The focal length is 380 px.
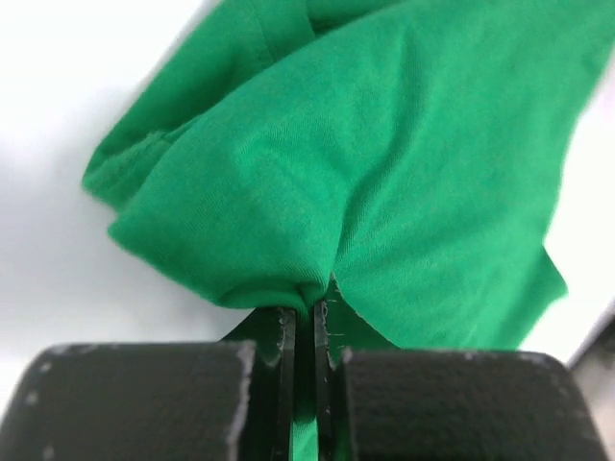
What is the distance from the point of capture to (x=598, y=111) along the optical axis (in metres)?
0.246

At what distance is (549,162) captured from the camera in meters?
0.222

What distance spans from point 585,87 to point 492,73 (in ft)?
0.296

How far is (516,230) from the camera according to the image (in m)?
0.219

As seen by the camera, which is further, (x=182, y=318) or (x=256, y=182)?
(x=182, y=318)

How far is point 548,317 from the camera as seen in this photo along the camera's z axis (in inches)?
12.52

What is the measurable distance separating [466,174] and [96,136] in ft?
0.514

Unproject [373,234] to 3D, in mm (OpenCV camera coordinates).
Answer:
(26, 1, 155)

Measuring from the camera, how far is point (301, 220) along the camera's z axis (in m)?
0.115

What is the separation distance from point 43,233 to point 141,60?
56 mm

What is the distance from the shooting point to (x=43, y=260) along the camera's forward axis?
0.107 m

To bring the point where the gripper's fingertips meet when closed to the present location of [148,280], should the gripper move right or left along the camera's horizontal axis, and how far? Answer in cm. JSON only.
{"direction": "left", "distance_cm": 5.2}

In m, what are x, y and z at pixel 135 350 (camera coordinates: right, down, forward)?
(-0.016, 0.011, 0.035)

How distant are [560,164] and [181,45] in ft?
0.750

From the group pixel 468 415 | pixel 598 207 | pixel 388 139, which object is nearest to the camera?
pixel 468 415

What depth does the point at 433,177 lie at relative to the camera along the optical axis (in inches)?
6.65

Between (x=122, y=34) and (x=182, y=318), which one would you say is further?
(x=182, y=318)

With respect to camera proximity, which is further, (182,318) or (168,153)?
(182,318)

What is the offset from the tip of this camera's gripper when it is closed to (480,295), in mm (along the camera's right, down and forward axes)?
(100, 18, 65)

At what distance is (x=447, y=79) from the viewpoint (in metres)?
0.157

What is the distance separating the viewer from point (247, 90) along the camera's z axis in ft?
0.371

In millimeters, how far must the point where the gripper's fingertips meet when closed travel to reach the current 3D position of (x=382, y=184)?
48

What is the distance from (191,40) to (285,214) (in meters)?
0.058

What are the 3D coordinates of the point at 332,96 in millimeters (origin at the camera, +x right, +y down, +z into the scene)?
(7, -45, 124)

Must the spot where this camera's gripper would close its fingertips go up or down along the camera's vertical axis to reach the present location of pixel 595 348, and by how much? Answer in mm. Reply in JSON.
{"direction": "down", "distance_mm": 107}

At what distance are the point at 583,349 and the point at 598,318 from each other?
35 millimetres

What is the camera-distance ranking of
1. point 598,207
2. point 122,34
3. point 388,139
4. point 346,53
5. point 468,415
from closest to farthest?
point 468,415 → point 122,34 → point 346,53 → point 388,139 → point 598,207
